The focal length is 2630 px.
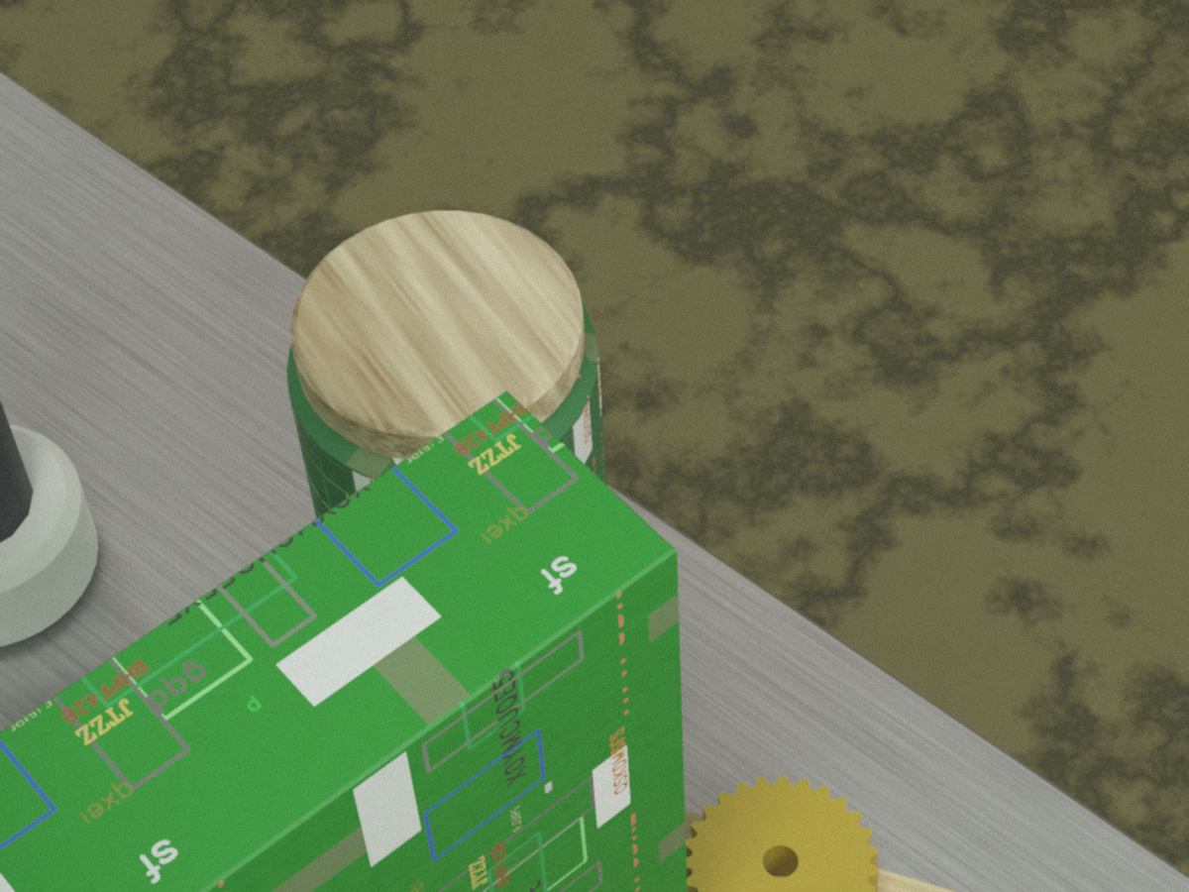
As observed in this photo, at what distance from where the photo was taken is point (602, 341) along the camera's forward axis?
183.0 cm

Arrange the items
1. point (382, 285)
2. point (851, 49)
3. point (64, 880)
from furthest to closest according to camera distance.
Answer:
point (851, 49) → point (382, 285) → point (64, 880)

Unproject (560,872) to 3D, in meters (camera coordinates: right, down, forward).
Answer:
(-0.008, 0.104, 0.642)

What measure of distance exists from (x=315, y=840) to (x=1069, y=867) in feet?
0.973

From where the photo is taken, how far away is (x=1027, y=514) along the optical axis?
1727 mm

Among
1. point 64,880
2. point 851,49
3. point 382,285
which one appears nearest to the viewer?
point 64,880

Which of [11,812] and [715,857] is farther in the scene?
[715,857]

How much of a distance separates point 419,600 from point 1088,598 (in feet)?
3.847

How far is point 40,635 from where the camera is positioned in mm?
830

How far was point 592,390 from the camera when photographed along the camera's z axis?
2.409 feet

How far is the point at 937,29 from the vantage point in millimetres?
1998

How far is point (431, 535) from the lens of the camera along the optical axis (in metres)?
0.581

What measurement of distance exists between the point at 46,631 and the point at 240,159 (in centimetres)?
115.3

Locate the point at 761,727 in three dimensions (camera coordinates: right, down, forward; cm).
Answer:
(5.1, 8.6, 79.9)

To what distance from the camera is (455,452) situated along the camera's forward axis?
59.4 centimetres

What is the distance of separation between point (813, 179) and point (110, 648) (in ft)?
3.800

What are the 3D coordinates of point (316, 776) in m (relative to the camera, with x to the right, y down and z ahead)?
(-0.058, 0.068, 0.545)

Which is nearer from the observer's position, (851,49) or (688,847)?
(688,847)

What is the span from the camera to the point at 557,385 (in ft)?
2.347

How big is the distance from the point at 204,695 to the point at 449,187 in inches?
54.54

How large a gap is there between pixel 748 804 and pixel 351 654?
0.752 feet

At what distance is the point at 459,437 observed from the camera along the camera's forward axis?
596mm
